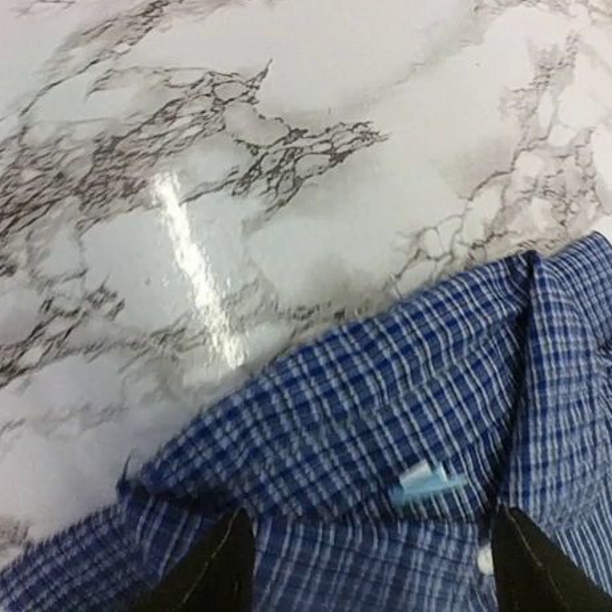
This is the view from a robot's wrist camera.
Quick check: fingertips to the collar @ x=467, y=413, along the approach axis, how far (cm)? -> 5.3
hmm, the collar @ x=467, y=413... left of my hand or right? -> right
